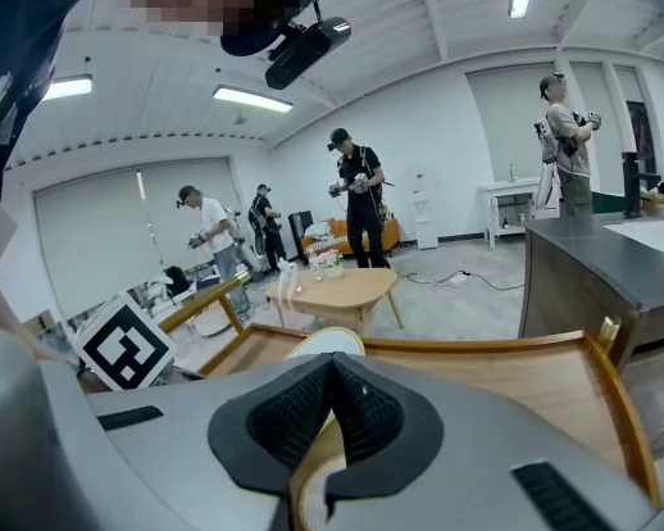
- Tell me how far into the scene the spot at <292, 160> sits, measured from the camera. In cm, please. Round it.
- Close to 370 centimeters.
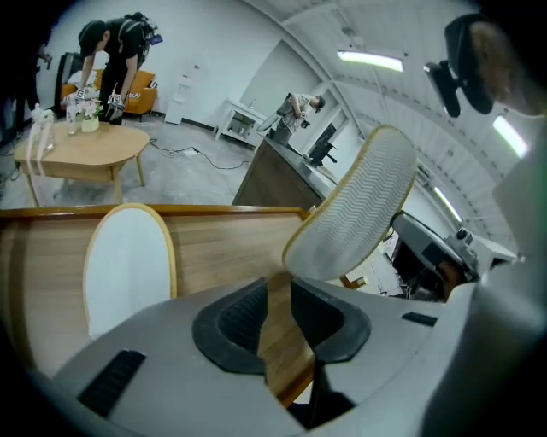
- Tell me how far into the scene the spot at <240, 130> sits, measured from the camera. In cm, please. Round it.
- Close to 236 centimeters.
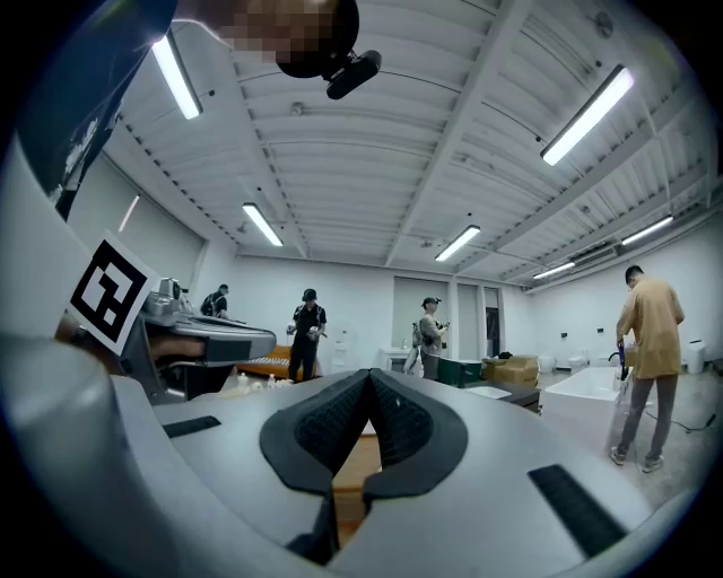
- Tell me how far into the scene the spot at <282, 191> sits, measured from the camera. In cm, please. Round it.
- Close to 204 centimeters.
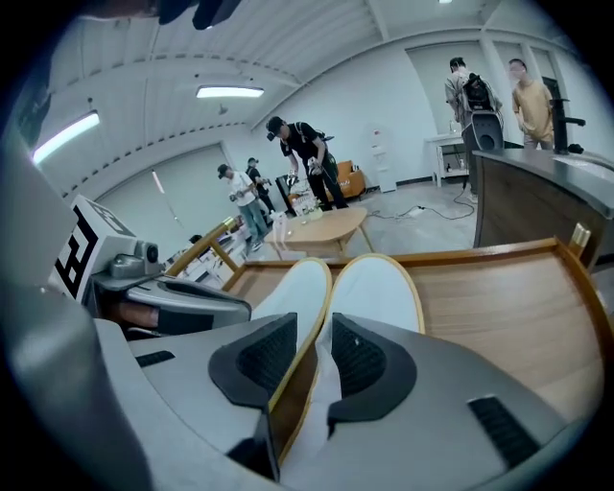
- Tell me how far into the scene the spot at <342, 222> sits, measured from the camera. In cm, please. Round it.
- Close to 95 centimeters.
